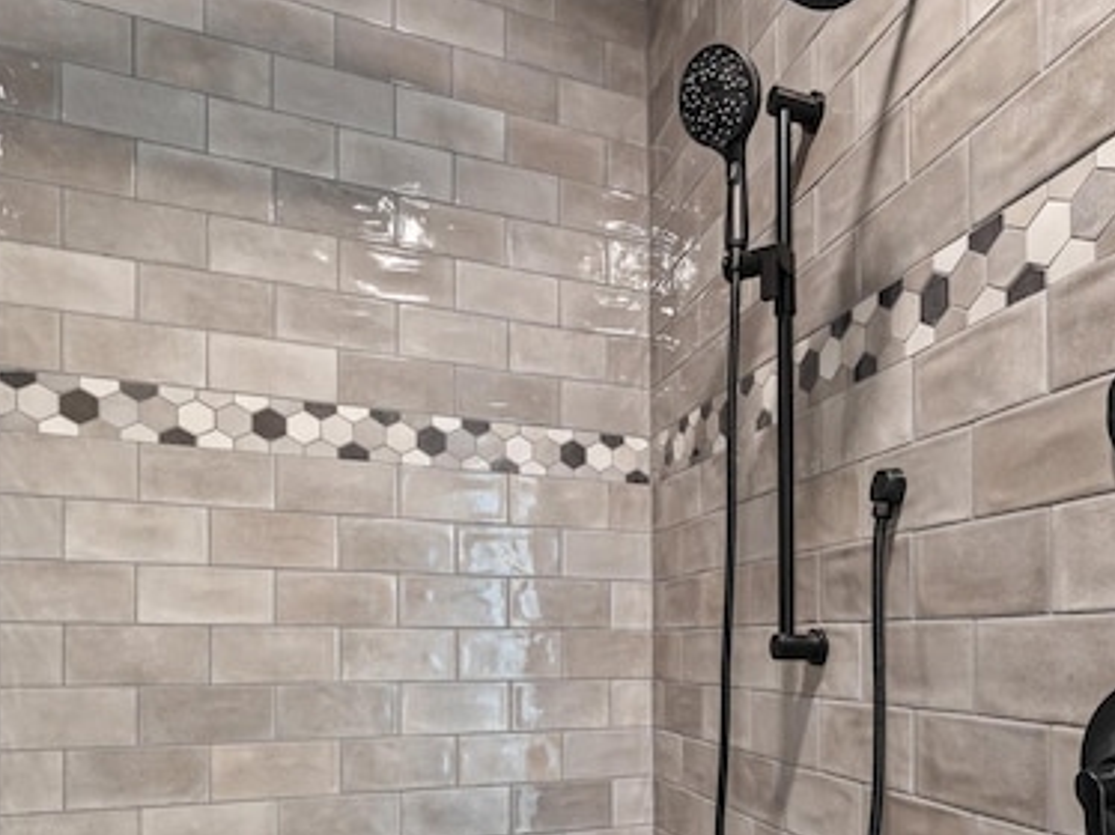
how long is the handheld shower head at (x=722, y=126) actually, not in the image
Report lengths in cm. Roughly is fine. Don't use digits.
twenty-five centimetres
What's the z-distance of the handheld shower head at (x=722, y=126) from the camera (cm)? Roughly is fine. Don't use digits.
one hundred twenty-six centimetres
